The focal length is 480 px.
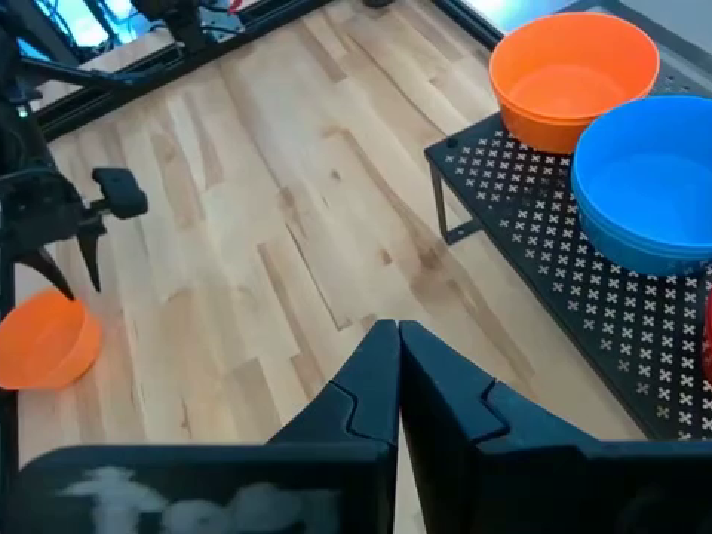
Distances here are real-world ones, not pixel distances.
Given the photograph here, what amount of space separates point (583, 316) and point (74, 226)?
0.45 meters

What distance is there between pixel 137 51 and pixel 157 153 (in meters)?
0.28

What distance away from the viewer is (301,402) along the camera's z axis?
0.47 metres

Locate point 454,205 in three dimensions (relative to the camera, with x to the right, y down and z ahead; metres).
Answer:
(0.112, -0.070, 0.547)

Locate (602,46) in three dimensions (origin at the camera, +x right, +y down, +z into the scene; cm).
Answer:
(19.9, -17.7, 38.2)

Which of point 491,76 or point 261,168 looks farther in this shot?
point 261,168

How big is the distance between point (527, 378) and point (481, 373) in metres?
0.39

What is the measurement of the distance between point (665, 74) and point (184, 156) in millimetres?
588

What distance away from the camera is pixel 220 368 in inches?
19.97

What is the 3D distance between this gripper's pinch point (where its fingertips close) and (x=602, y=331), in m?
0.24

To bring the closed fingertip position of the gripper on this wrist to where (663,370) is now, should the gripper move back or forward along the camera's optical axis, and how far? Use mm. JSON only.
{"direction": "forward", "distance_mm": 175}

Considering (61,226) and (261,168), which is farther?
(261,168)

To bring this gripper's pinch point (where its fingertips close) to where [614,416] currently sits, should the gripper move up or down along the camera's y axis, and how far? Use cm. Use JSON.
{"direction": "down", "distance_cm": 10.6}

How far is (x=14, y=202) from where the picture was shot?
0.44 metres

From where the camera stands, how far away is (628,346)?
296 mm

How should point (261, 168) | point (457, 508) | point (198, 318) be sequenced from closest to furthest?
point (457, 508)
point (198, 318)
point (261, 168)

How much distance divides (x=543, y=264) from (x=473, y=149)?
12.3cm

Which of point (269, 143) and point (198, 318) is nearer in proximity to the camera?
point (198, 318)

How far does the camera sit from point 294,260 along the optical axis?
557 mm

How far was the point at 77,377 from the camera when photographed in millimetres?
539

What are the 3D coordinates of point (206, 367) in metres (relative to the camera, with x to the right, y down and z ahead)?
(-0.157, 0.106, 0.512)

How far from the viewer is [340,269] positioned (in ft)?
1.76

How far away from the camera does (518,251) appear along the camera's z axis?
13.65 inches

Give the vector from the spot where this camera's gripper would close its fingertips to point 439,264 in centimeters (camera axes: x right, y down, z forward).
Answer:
(7.7, -2.1, 40.3)

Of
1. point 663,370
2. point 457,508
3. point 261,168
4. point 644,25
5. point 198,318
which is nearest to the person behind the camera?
point 457,508

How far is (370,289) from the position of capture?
1.689 ft

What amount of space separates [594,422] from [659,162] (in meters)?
0.21
